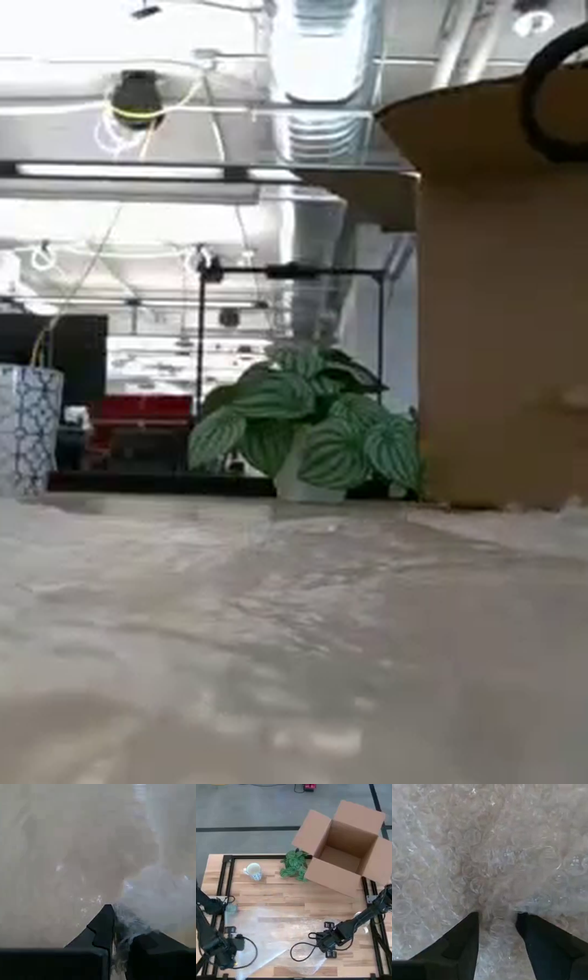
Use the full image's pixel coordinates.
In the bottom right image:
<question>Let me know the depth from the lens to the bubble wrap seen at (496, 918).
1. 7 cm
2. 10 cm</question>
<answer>2.</answer>
